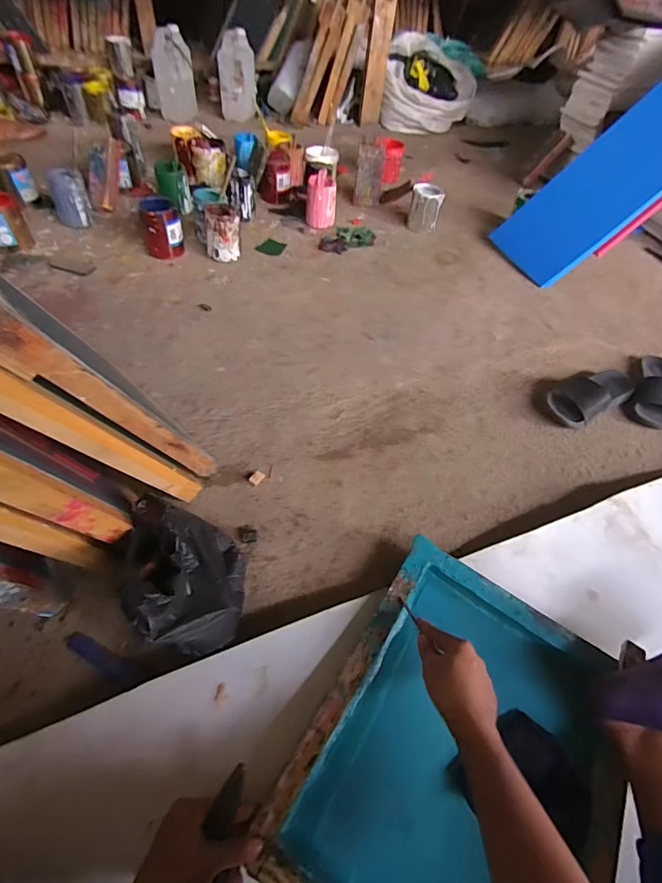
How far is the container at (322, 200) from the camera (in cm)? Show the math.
Endpoints: (322, 169), (319, 230)
True size ~ 21.0 cm
Apparent size = sqrt((322 - 319)**2 + (230 - 169)**2) = 61 px
Focal length ~ 430 px
Distance = focal length * true size / apparent size = 430 * 21.0 / 61 = 148.0 cm
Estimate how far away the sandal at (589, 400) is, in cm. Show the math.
Endpoints: (551, 417), (624, 373)
True size ~ 20.2 cm
Apparent size = sqrt((624 - 551)**2 + (417 - 373)**2) = 85 px
Distance = focal length * true size / apparent size = 430 * 20.2 / 85 = 102.2 cm
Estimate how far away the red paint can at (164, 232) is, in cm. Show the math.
Endpoints: (155, 196), (167, 261)
True size ~ 19.5 cm
Apparent size = sqrt((167 - 155)**2 + (261 - 196)**2) = 66 px
Distance = focal length * true size / apparent size = 430 * 19.5 / 66 = 127.0 cm
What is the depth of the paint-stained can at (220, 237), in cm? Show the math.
Endpoints: (222, 203), (223, 263)
True size ~ 17.8 cm
Apparent size = sqrt((223 - 222)**2 + (263 - 203)**2) = 60 px
Distance = focal length * true size / apparent size = 430 * 17.8 / 60 = 127.6 cm
